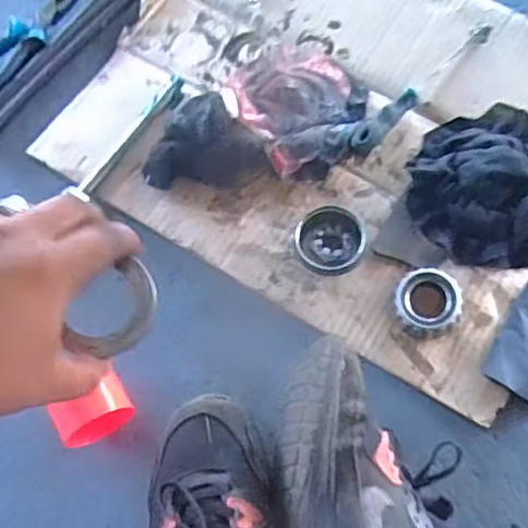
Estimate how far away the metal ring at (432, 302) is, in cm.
63.6
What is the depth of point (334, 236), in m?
0.63
